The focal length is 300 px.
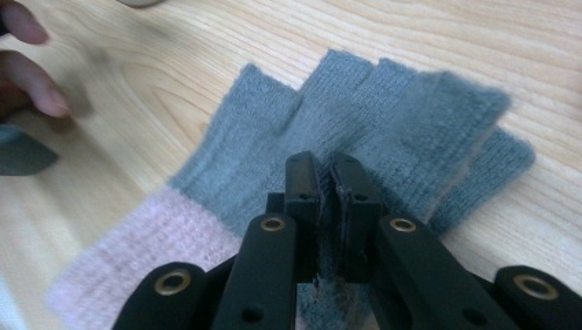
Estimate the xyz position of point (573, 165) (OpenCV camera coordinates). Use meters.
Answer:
(0.112, 0.000, 0.118)

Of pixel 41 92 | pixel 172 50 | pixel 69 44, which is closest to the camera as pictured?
pixel 41 92

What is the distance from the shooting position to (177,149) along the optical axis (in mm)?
163

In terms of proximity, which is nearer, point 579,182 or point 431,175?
point 431,175

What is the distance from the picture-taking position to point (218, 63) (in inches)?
7.22

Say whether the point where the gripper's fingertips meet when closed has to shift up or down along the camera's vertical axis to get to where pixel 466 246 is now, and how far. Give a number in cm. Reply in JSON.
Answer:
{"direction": "down", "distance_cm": 2.4}

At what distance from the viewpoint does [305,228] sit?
0.245 feet

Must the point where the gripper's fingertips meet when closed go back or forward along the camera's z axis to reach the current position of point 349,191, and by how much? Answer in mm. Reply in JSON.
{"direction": "back", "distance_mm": 35}

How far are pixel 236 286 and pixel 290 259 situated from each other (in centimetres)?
1.2

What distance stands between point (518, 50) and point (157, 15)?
0.748 feet

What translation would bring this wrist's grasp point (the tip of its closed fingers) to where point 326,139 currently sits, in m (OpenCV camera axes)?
(0.005, -0.016, 0.004)

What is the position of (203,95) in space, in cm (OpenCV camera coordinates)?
(-5.1, -4.1, 17.5)

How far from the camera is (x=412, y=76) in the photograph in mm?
123

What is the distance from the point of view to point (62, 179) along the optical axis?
0.172 m

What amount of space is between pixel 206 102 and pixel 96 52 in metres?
0.111

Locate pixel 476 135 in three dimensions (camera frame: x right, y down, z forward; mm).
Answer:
(60, -9, 96)

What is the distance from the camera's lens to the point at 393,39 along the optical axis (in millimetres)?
163

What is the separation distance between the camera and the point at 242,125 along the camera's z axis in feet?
0.456

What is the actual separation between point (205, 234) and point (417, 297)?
0.079 m

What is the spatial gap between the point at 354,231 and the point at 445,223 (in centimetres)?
4.2

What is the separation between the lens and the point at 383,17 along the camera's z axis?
0.560 feet

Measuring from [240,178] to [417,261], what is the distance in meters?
0.082

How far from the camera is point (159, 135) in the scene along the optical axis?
0.170 metres

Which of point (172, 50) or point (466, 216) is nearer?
point (466, 216)

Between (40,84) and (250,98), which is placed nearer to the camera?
(250,98)

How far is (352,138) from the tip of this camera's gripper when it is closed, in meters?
0.023

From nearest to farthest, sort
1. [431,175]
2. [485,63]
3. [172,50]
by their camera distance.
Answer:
1. [431,175]
2. [485,63]
3. [172,50]
